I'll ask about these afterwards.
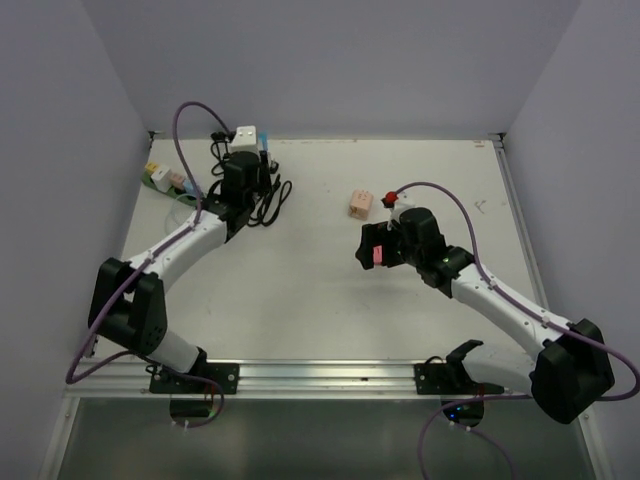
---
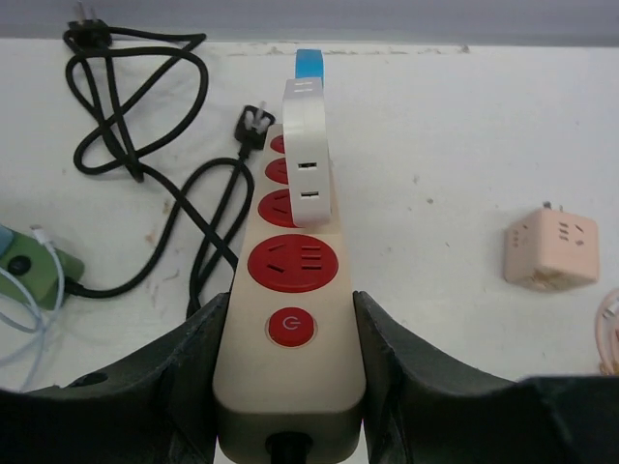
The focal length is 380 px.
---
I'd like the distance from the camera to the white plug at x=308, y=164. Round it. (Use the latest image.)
14 cm

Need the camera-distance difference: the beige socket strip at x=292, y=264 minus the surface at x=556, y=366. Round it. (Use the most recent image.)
-19 cm

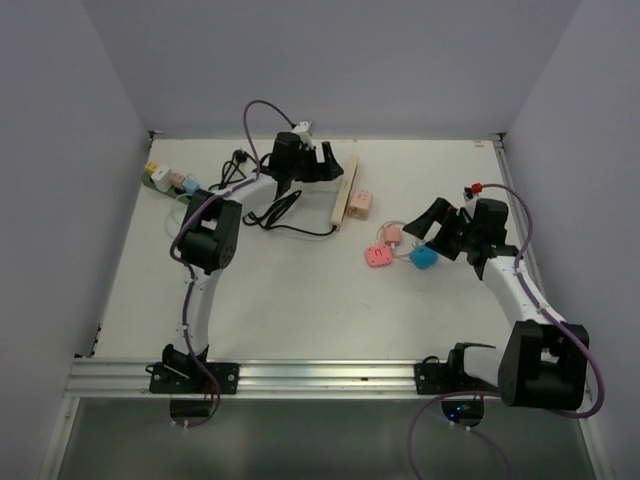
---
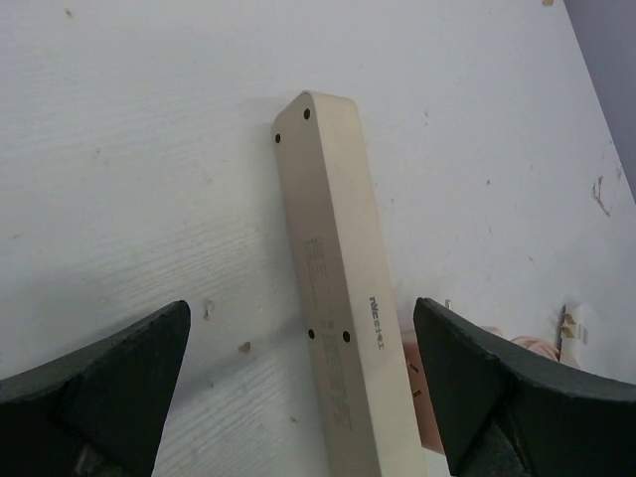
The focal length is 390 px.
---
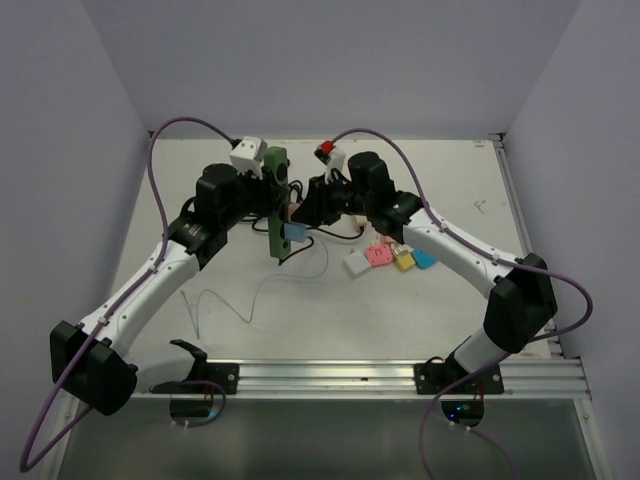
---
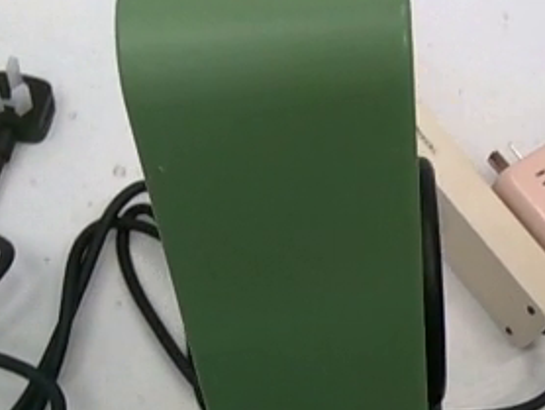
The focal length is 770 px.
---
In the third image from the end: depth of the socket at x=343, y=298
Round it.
18 cm

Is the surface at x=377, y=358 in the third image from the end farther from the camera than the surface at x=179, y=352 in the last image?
No

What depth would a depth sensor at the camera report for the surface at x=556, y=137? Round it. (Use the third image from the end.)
41 cm

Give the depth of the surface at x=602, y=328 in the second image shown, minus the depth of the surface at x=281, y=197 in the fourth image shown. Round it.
13 cm

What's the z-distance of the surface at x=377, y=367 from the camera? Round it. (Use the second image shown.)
9 cm

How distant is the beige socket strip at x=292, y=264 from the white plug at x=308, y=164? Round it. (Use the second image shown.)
4 cm

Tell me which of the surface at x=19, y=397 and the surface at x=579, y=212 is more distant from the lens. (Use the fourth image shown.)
The surface at x=579, y=212

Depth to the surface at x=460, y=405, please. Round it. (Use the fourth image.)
10 cm

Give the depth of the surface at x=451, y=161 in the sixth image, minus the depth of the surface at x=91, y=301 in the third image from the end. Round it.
27 cm

